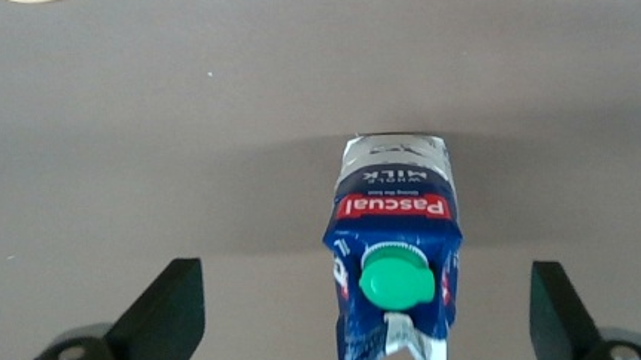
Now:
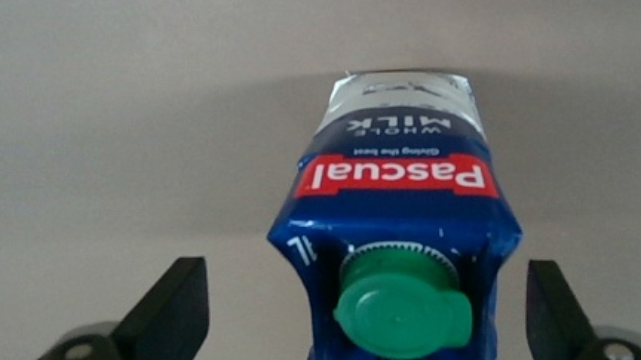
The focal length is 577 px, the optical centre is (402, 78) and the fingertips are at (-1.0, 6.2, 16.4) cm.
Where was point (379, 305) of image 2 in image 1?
[383, 278]
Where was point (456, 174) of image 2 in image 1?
[427, 205]
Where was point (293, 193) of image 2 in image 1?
[334, 216]
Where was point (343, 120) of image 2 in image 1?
[359, 172]
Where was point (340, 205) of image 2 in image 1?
[362, 223]
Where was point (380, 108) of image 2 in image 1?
[383, 165]
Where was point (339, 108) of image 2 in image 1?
[354, 163]
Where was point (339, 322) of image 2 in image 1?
[361, 287]
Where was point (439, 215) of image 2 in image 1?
[417, 228]
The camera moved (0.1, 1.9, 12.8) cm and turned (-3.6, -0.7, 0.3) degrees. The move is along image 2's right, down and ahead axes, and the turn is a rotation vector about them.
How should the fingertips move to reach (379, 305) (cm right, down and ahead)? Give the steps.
In image 1: (383, 278)
Lens distortion: small
Without the rotation = (383, 278) rotated by (3.6, 0.7, -0.3) degrees = (391, 238)
Disparity in y = 238 − 305 = -67 px
Pixels from centre = 238 − 78 = 160 px
Depth = (focal length × move down − pixels from centre × move ahead) ÷ disparity = (577 × 1.9 − 160 × 12.8) ÷ (-67) = (1096.3 − 2048) ÷ (-67) = -951.7 ÷ (-67) = 14.2 cm
Right of the camera = (x − centre x) × depth ÷ focal length = (379 − 402) × 14.2 ÷ 577 = -0.6 cm
Down from the camera = (y − centre y) × depth ÷ focal length = (305 − 78) × 14.2 ÷ 577 = 5.6 cm
Offset = (right, down, depth) − fingertips = (-0.6, 5.6, 14.2) − (-1.0, 6.2, 16.4) = (0.4, -0.6, -2.2) cm
Would closing now pinch that exact spot? yes
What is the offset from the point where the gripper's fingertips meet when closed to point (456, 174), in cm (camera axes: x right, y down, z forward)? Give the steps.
In image 1: (427, 205)
Lens distortion: small
Without the rotation = (427, 205) rotated by (3.6, 0.7, -0.3) degrees = (434, 167)
Disparity in x = 434 − 456 = -22 px
Pixels from centre = 434 − 402 = 32 px
Depth = (focal length × move right − pixels from centre × move ahead) ÷ disparity = (577 × 0.1 − 32 × 12.8) ÷ (-22) = (57.7 − 409.6) ÷ (-22) = -351.9 ÷ (-22) = 16.0 cm
Right of the camera = (x − centre x) × depth ÷ focal length = (456 − 402) × 16.0 ÷ 577 = 1.5 cm
Down from the camera = (y − centre y) × depth ÷ focal length = (174 − 78) × 16.0 ÷ 577 = 2.7 cm
Offset = (right, down, depth) − fingertips = (1.5, 2.7, 16.0) − (-1.0, 6.2, 16.4) = (2.5, -3.5, -0.4) cm
Would closing now pinch that exact spot? no
